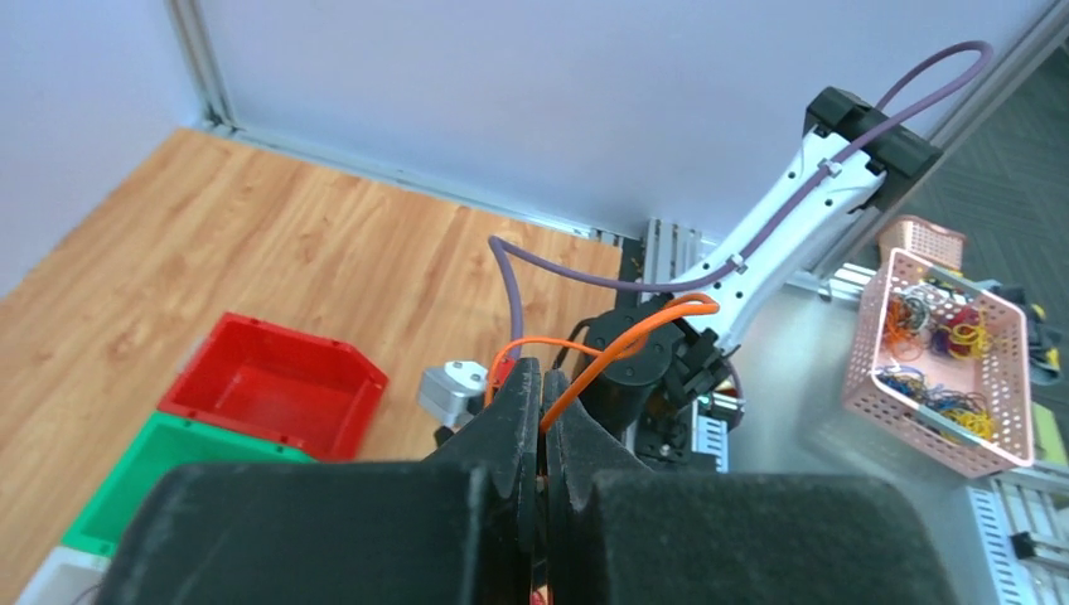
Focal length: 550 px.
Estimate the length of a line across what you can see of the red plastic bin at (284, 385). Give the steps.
Actual span: about 18.5 cm
Opposite edges: (191, 358), (372, 414)
Span in the image = sqrt((372 - 191)^2 + (414 - 358)^2) = 189 px
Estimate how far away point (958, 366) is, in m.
0.822
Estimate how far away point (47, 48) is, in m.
0.592
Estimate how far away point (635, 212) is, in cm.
90.5
